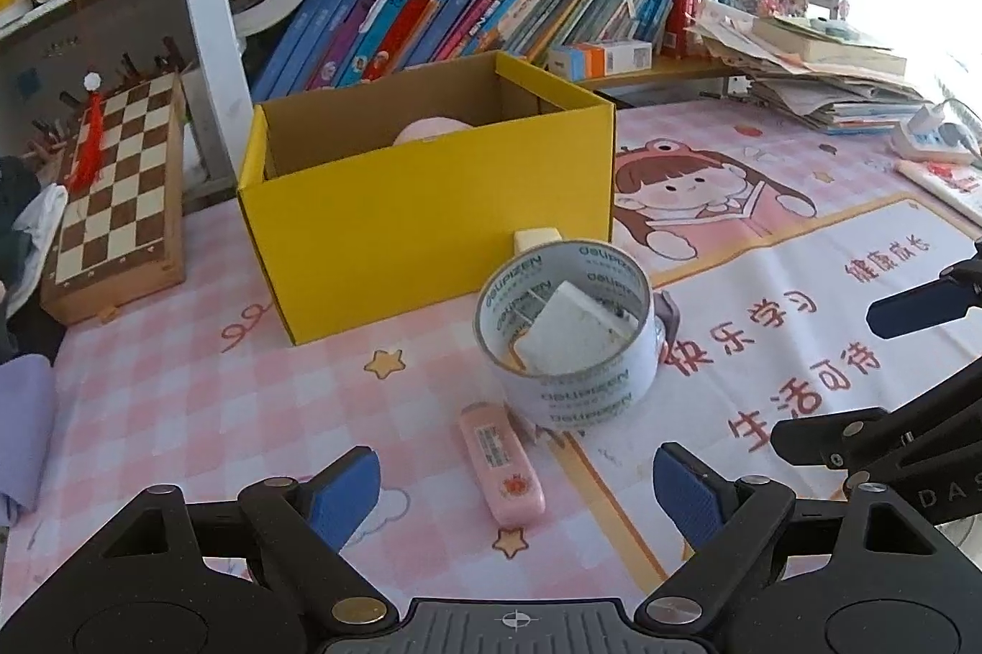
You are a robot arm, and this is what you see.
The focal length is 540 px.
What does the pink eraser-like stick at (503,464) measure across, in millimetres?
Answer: 25 mm or so.
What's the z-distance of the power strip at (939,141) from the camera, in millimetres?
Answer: Close to 529 mm.
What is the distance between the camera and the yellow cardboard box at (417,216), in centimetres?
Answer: Estimated at 31.5 cm.
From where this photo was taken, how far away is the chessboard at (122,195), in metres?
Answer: About 0.388 m from the camera.
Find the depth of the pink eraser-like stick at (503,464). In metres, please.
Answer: Depth: 0.239 m.
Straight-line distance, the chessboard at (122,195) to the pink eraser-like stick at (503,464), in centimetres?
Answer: Looks like 43.1 cm.
